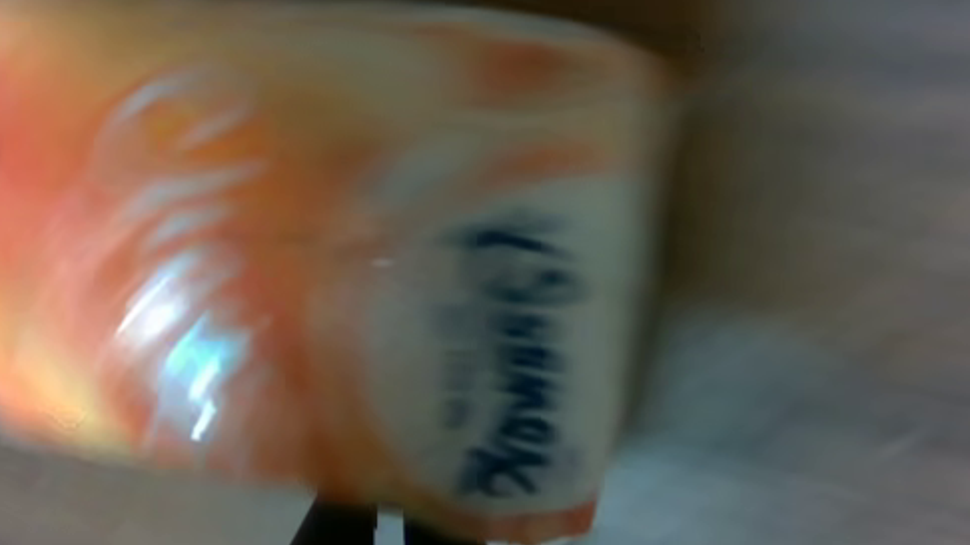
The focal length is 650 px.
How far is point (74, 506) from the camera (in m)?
0.135
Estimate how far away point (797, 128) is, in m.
0.070
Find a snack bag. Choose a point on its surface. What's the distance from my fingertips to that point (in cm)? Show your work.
Where the fingertips would meet: at (405, 488), depth ≈ 9.5 cm
Snack bag: at (300, 194), depth ≈ 6.4 cm
Ahead = object depth − fingertip depth = 6.4 − 9.5 = -3.1 cm
Right of the fingertips ≈ -1.0 cm
Down from the fingertips ≈ -4.0 cm
Distance = √(ahead² + right² + down²) = √((-3.1)² + (-1.0)² + (-4.0)²) = 5.2 cm
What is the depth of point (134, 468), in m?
0.125
